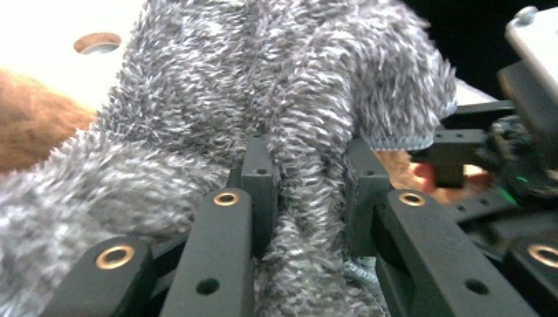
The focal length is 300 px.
Q: The fuzzy grey cloth seen at (281, 98) is how far from the camera in centimeters? Not visible? Then just say n/a.
A: 9.3 cm.
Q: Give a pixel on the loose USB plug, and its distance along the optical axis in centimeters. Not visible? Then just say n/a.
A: n/a
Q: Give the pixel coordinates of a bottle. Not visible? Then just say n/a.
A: n/a
